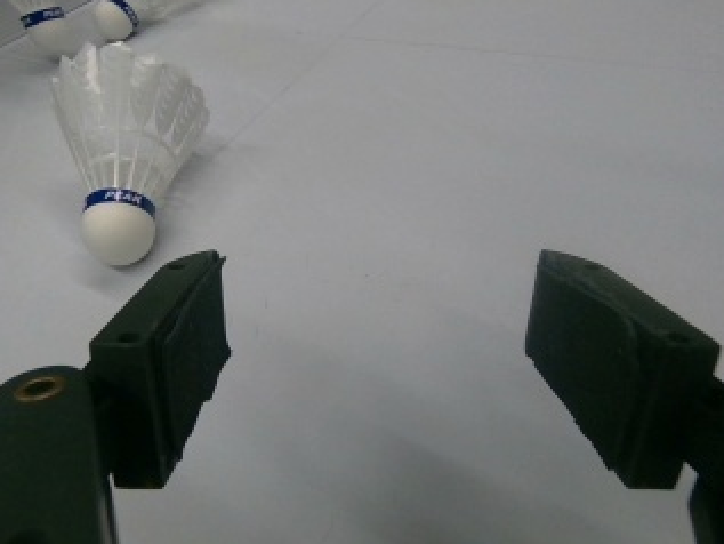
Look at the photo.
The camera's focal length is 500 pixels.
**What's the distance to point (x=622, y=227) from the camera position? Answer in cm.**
It's 18 cm away.

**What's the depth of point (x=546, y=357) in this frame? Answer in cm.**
About 9 cm.

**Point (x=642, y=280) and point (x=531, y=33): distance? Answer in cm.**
They're about 19 cm apart.

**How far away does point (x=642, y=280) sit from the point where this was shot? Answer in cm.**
16 cm from the camera.

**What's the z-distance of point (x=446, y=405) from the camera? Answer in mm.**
Its depth is about 137 mm.

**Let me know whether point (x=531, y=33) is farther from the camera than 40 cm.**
nope

